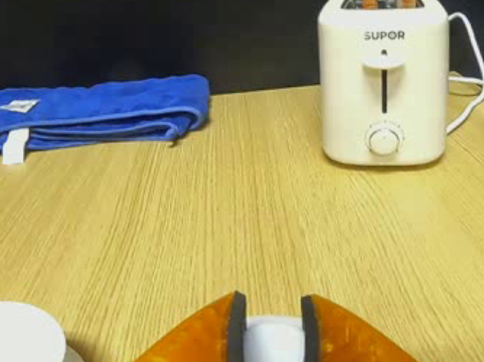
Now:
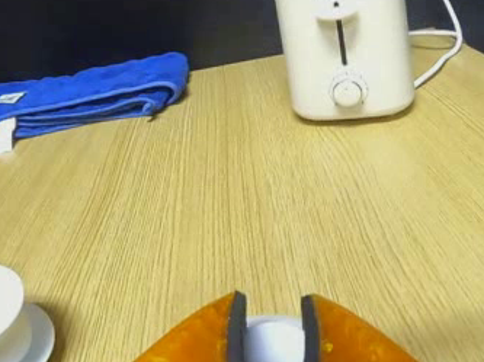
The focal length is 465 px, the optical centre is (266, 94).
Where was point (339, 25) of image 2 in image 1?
[384, 73]
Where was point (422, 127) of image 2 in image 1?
[452, 178]
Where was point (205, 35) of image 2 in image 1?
[226, 59]
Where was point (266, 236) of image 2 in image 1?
[303, 283]
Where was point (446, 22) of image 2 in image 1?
[474, 69]
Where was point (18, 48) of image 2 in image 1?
[32, 53]
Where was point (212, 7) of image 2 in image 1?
[237, 32]
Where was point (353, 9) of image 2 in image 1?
[402, 59]
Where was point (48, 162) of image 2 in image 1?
[64, 180]
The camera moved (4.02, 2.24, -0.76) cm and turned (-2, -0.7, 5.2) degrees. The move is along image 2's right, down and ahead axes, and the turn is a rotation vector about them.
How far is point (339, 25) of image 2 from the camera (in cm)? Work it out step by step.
In image 1: (384, 73)
Lens distortion: too large to triangulate
Depth by eye ≈ 39.8 cm
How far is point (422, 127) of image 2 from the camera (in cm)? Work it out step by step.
In image 1: (452, 178)
Lens distortion: too large to triangulate
Depth by eye ≈ 39.9 cm
